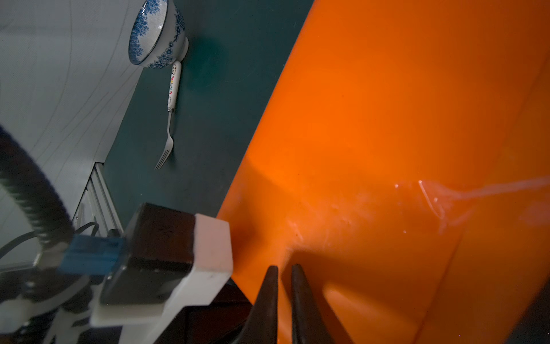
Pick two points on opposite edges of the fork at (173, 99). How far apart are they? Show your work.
Real size ≈ 17.2 cm
Edges: (162, 166), (180, 62)
Size in pixels = √((180 - 162)² + (166 - 62)²) = 106 px
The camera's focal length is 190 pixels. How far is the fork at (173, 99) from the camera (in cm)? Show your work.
Distance = focal length · real size / size in pixels = 190 · 17.2 / 106 = 30.8 cm
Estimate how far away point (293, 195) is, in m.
0.102
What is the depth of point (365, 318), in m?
0.080
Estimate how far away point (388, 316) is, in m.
0.077
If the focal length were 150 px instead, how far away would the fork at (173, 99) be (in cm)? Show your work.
Distance = focal length · real size / size in pixels = 150 · 17.2 / 106 = 24.3 cm
